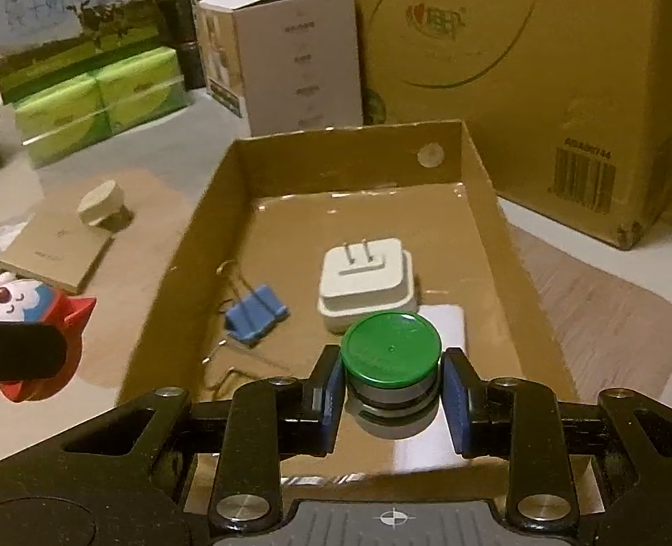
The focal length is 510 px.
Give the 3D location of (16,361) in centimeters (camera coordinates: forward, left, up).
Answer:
(13.3, 9.8, -2.8)

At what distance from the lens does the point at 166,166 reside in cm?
57.9

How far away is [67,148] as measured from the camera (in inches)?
25.67

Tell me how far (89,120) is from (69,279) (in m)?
0.359

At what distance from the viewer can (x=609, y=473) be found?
7.4 centimetres

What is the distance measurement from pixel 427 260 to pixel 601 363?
0.153 m

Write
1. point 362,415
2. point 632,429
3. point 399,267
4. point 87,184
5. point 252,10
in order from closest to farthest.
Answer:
point 632,429 → point 362,415 → point 399,267 → point 252,10 → point 87,184

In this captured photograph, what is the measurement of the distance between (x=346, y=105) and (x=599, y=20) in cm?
29.4

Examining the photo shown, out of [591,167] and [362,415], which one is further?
[591,167]

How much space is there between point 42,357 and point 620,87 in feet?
1.193

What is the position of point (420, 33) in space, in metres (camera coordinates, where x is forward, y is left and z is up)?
(0.426, -0.073, 0.217)

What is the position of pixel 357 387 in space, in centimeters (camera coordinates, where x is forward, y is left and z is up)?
(12.7, -0.5, -2.9)

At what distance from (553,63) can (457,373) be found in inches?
12.21

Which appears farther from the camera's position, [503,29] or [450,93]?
[450,93]

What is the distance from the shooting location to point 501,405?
0.098 m

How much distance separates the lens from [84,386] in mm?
323

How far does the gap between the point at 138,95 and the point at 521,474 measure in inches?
29.51

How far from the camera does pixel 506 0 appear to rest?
13.27 inches

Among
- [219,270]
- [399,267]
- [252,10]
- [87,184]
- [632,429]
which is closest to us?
[632,429]

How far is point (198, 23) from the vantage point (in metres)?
0.505

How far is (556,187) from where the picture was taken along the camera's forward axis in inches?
15.35

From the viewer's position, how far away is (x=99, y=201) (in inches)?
18.03
